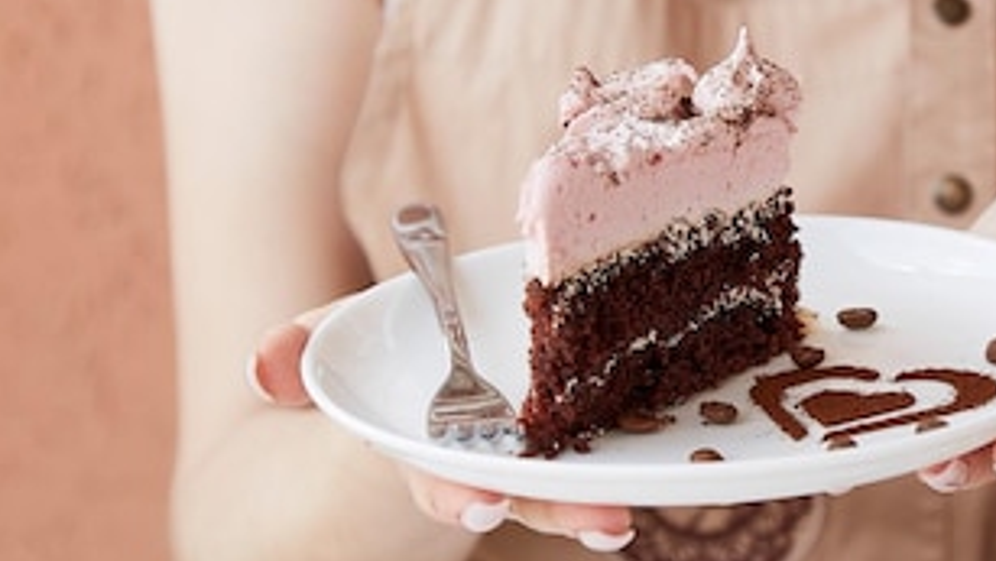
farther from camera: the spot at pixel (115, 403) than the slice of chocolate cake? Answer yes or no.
yes

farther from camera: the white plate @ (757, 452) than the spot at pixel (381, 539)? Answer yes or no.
no

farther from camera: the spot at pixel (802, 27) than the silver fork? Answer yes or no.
yes

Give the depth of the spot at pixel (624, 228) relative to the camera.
113.4 centimetres

